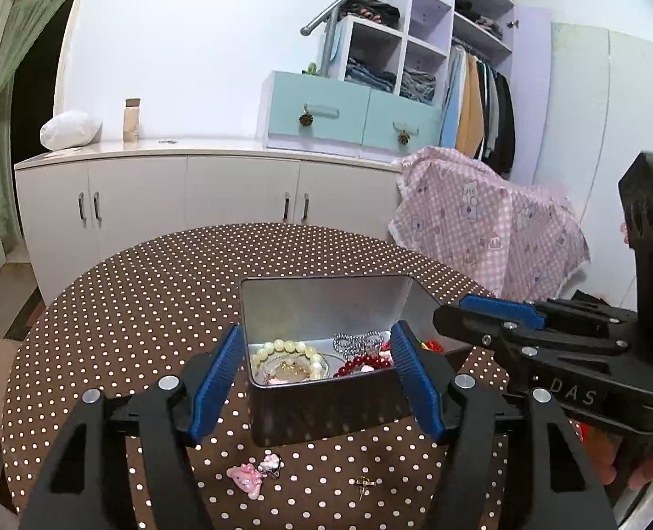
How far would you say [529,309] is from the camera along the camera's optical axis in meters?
0.14

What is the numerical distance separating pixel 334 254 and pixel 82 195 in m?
0.91

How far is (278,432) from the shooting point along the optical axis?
137 millimetres

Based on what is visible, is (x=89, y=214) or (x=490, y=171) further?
(x=490, y=171)

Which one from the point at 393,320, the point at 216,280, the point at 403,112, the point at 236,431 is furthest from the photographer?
the point at 403,112

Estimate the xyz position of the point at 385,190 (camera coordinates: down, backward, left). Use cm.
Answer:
(-28.3, -104.0, -22.6)

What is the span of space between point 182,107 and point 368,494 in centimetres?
141.2

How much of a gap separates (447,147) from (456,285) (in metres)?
0.94

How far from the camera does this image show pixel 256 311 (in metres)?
0.20

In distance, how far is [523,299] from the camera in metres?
0.89

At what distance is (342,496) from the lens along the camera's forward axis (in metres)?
0.12

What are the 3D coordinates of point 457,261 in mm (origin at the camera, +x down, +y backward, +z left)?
(-10, -873, -435)

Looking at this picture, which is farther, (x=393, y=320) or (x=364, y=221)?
(x=364, y=221)

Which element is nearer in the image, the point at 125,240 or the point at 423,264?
the point at 423,264

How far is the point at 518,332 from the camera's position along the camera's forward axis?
0.10m

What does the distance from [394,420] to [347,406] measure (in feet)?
0.20

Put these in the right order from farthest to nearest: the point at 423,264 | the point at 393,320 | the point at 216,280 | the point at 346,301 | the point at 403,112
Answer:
the point at 403,112 → the point at 423,264 → the point at 216,280 → the point at 393,320 → the point at 346,301

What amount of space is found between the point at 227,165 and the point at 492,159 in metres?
1.18

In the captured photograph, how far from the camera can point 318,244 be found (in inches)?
16.34

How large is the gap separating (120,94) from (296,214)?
3.454 ft

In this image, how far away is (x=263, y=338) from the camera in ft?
0.71

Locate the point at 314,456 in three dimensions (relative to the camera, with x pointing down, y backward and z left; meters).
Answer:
(0.117, -0.144, 0.006)

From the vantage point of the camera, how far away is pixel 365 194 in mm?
1023
